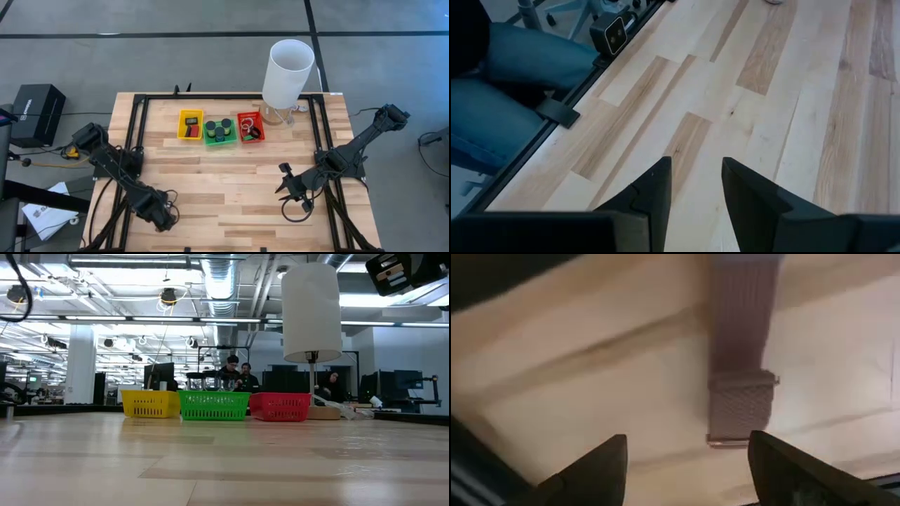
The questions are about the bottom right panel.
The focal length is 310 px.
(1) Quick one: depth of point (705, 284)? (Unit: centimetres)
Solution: 12.4cm
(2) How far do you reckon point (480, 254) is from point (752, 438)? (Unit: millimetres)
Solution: 119mm
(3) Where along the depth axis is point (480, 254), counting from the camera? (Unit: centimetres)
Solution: 11.5cm
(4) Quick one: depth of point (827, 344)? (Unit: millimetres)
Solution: 143mm
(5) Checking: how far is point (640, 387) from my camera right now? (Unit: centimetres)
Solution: 15.6cm
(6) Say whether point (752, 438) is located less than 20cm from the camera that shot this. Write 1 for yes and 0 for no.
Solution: 1
